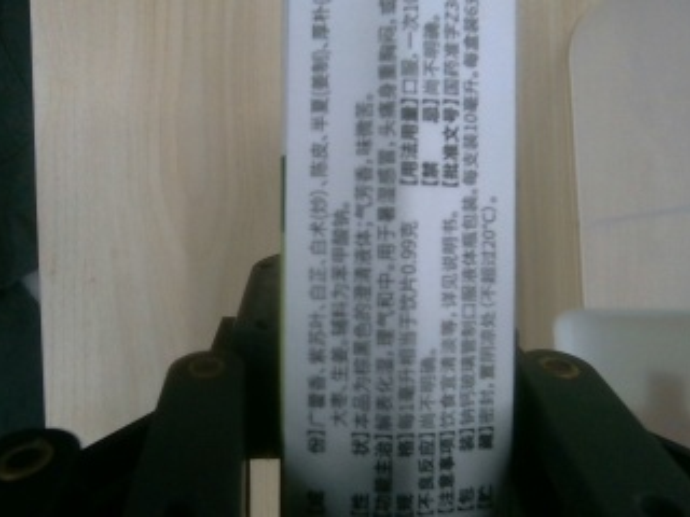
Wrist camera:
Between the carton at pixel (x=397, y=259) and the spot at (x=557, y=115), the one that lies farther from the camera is the spot at (x=557, y=115).
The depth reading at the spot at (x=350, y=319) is 6.4 centimeters.
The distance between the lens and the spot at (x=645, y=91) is 19.7 centimeters.
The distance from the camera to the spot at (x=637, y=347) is 20.3 centimeters.
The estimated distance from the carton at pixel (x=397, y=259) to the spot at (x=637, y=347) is 18.3 centimeters.
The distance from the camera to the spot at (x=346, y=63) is 6.2 centimeters.
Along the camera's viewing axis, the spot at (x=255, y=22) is 17.8 centimeters out.
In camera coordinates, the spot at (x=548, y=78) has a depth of 19.3 centimeters.
